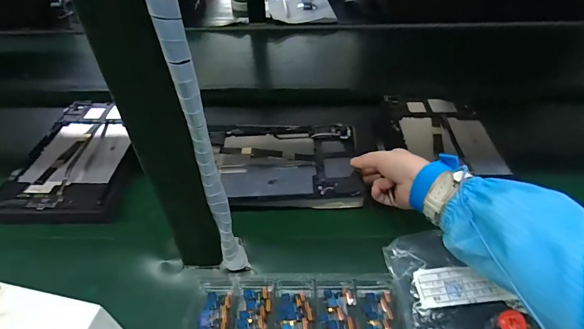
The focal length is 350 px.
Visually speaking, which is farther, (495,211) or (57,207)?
(57,207)

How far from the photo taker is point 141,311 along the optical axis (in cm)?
35.0

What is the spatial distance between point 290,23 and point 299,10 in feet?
0.28

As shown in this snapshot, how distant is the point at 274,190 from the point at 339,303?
0.16 m

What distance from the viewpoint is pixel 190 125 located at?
25.6cm

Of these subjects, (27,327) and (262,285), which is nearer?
(27,327)

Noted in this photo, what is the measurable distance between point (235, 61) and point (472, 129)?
0.60 meters

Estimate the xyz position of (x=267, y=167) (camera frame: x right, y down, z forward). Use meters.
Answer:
(-0.035, 0.004, 0.489)

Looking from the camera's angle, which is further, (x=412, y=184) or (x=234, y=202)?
(x=234, y=202)

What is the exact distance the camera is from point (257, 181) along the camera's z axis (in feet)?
1.53

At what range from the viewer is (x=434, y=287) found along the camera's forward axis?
353mm

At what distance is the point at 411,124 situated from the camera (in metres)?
0.55

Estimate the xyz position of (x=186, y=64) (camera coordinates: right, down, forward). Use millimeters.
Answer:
(-68, -65, 226)

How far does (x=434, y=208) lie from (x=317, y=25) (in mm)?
683

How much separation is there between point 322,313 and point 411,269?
10.6 centimetres

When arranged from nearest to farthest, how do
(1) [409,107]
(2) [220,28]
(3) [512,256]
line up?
(3) [512,256], (1) [409,107], (2) [220,28]

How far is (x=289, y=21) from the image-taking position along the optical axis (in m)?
0.88

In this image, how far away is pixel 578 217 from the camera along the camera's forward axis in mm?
263

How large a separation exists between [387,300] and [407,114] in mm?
324

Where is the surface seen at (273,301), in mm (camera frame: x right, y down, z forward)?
(-19, 141, 360)

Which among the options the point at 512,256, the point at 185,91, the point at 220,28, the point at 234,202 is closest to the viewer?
the point at 185,91

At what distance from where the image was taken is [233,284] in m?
0.38

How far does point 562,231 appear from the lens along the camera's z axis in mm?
258
